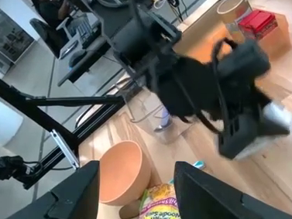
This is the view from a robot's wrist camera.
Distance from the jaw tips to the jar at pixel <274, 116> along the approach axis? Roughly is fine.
0.24 metres or so.
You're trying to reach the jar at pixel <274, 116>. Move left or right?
Confirmed: right.
